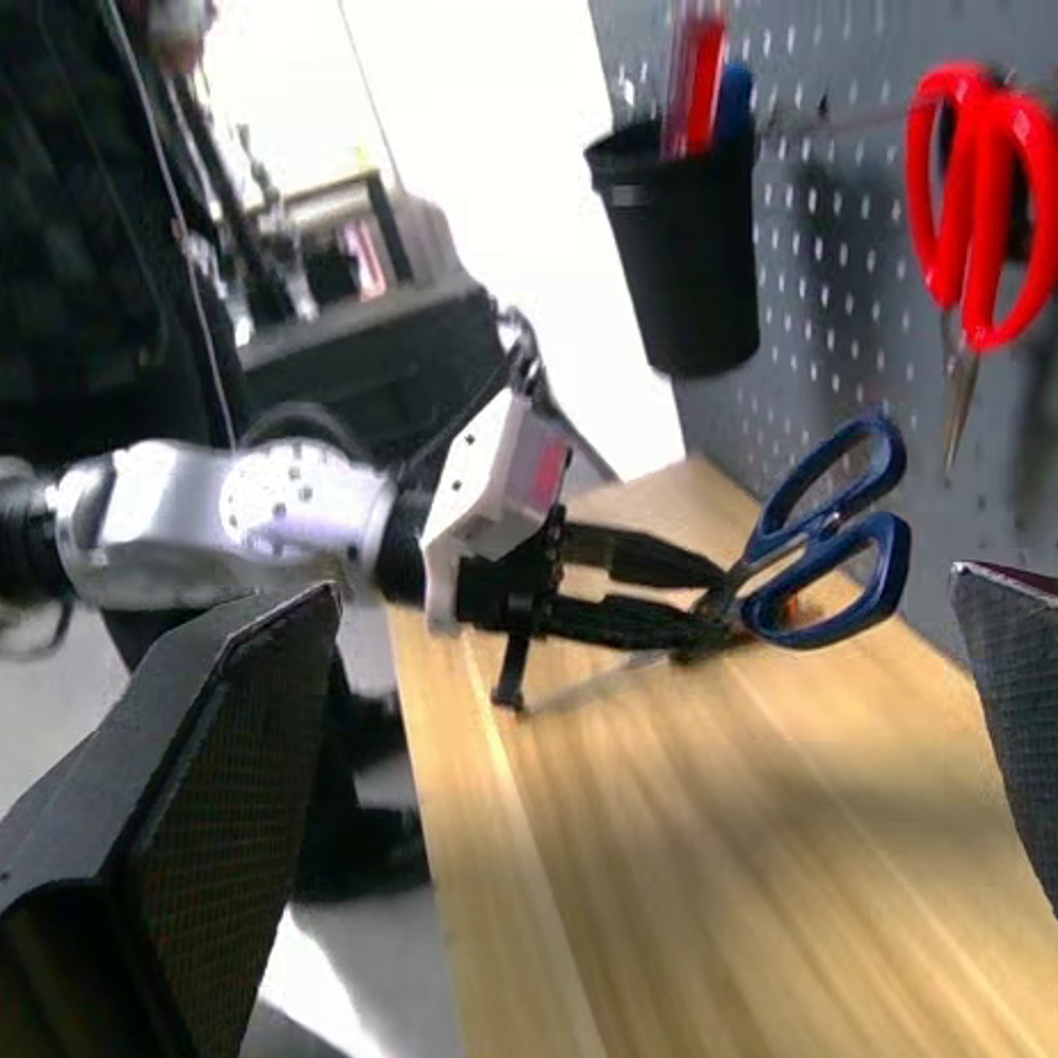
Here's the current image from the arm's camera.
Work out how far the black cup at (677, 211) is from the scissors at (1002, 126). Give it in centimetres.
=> 16.0 centimetres
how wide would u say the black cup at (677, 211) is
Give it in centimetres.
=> 6.1 centimetres
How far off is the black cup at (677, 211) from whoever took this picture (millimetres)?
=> 398 millimetres
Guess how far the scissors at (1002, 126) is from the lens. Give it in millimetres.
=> 260 millimetres
